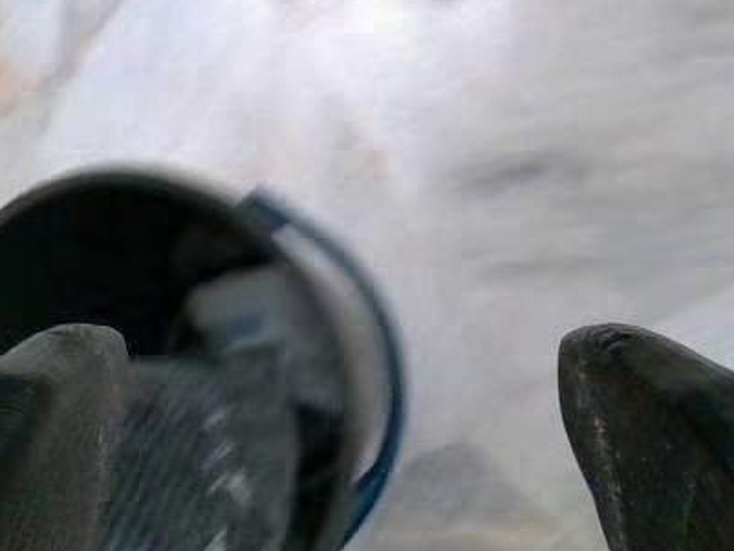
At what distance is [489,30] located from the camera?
0.66 metres

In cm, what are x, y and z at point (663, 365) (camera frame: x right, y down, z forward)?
(3.1, 1.0, 8.2)

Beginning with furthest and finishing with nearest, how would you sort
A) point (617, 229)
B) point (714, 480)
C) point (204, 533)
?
point (617, 229)
point (204, 533)
point (714, 480)

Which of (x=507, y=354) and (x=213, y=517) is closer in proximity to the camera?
(x=213, y=517)

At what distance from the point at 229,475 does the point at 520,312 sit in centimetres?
27.5

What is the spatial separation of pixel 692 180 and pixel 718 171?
19 mm

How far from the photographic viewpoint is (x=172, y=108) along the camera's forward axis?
723 millimetres

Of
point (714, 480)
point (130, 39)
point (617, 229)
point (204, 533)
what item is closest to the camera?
point (714, 480)

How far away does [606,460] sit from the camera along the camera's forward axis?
90 mm

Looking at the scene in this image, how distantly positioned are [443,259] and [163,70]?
334 millimetres

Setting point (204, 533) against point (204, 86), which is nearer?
point (204, 533)

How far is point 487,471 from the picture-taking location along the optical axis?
62.7 cm

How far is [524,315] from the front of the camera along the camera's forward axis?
63.0cm

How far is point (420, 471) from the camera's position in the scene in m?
0.64

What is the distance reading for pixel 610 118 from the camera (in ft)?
2.06

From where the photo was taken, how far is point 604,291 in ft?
2.03

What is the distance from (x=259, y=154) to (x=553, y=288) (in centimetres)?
28.9

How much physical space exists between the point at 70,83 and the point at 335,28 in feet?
0.94

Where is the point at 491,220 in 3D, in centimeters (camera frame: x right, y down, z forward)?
(10.3, -4.4, 64.2)

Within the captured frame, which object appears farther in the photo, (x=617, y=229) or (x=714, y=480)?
(x=617, y=229)

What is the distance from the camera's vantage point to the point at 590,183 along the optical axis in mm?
627

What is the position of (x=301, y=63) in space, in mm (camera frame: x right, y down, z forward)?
(-62, -194, 693)

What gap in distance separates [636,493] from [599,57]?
23.87 inches
